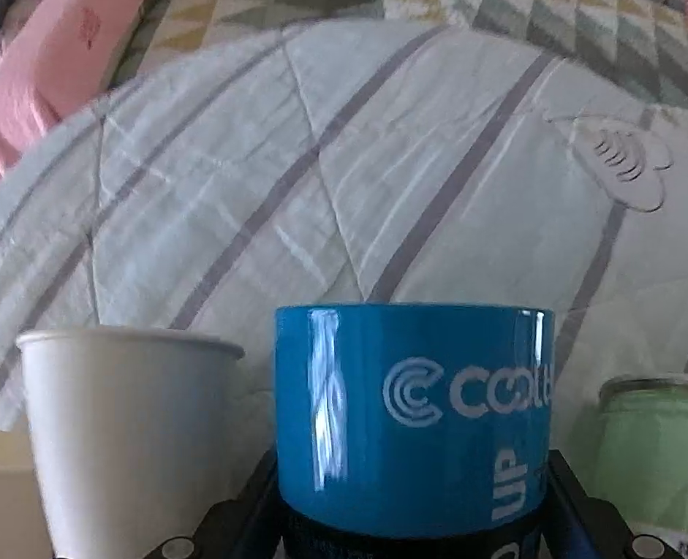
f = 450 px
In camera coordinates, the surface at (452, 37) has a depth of 22.4 cm.
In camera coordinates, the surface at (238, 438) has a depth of 14.9 cm.
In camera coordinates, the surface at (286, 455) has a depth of 9.0 cm.
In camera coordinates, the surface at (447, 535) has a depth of 7.2 cm.
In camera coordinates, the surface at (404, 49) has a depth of 21.7 cm.
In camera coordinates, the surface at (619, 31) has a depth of 75.8 cm.
